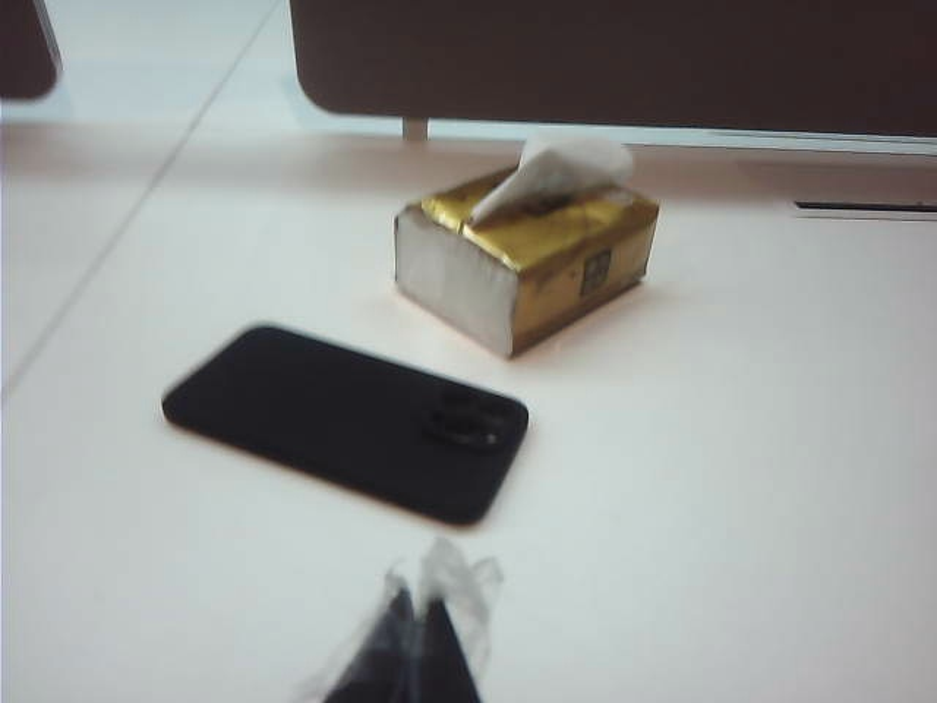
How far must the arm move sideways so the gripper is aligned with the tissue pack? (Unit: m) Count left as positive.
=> -0.023
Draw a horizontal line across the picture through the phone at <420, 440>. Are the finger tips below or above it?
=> below
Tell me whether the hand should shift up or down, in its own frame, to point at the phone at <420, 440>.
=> down
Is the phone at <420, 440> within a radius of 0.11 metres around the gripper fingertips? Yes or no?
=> no
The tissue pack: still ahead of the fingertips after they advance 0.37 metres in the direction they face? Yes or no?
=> no
